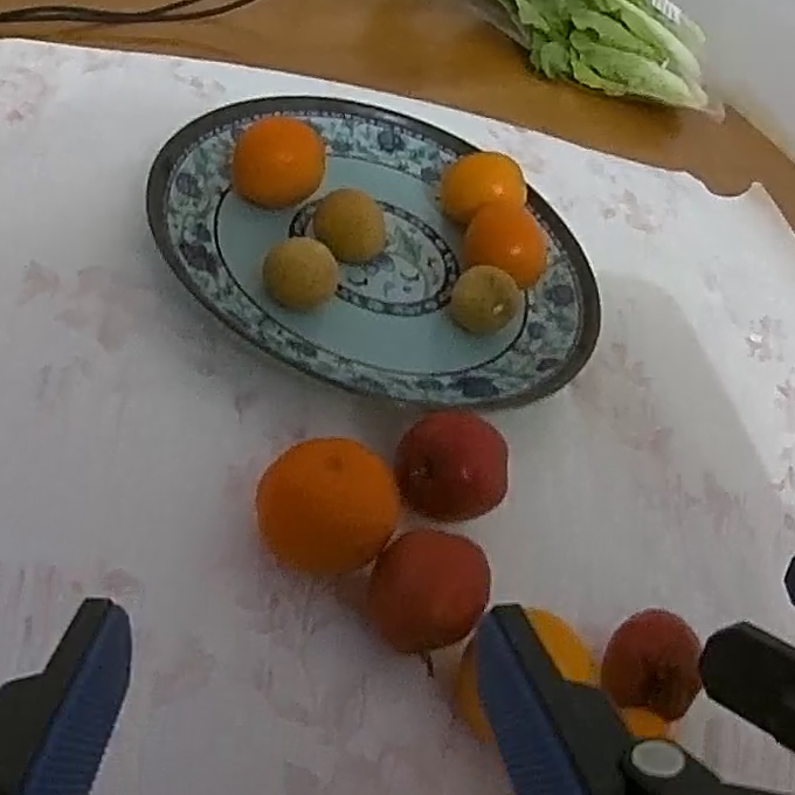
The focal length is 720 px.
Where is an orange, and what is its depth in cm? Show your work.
Pixel: (330, 495)
Edges: (257, 520), (396, 492)
Size in the image = √((396 − 257)² + (520 − 492)²) = 142 px
True size ≈ 3.5 cm
Distance = focal length × true size ÷ size in the image = 720 × 3.5 ÷ 142 = 17.7 cm
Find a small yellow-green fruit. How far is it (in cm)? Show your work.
Pixel: (298, 272)
Edges: (263, 273), (338, 273)
Size in the image = 338 − 263 = 75 px
True size ≈ 2.4 cm
Distance = focal length × true size ÷ size in the image = 720 × 2.4 ÷ 75 = 23.0 cm
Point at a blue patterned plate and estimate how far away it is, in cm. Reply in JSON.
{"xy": [388, 341], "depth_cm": 23.9}
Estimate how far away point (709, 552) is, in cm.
22.8
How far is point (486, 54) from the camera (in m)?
0.45
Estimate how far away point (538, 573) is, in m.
0.21
